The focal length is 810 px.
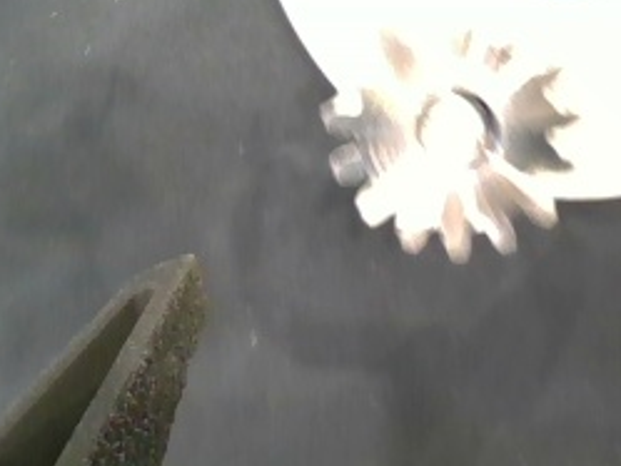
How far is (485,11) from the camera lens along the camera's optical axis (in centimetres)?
18.1

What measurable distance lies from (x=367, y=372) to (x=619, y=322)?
6.9 centimetres

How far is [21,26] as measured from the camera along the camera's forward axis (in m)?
0.21

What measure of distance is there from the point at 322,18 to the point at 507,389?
0.345 ft

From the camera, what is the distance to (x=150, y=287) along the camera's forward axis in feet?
0.39

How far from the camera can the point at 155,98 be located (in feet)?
0.69

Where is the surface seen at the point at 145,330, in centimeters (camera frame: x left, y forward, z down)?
(2.0, 10.8, 1.3)

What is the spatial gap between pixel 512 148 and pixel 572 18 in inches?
1.53

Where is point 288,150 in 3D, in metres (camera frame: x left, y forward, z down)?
(0.004, 0.206, -0.020)

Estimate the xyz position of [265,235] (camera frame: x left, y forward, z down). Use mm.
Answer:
(10, 214, 1)

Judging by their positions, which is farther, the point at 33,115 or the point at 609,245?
the point at 33,115

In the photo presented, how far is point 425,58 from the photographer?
0.16 m

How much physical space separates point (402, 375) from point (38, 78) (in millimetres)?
118

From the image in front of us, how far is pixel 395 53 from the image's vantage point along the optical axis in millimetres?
163

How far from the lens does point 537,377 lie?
0.21m

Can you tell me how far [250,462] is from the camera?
0.24m

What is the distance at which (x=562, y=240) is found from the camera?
0.20 metres

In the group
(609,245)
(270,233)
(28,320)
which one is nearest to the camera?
(609,245)

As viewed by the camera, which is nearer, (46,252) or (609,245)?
(609,245)

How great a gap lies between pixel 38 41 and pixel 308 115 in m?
0.07

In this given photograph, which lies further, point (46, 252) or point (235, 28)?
point (46, 252)

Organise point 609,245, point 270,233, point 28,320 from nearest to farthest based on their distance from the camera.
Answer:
point 609,245 → point 270,233 → point 28,320

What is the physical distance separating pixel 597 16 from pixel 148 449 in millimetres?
131
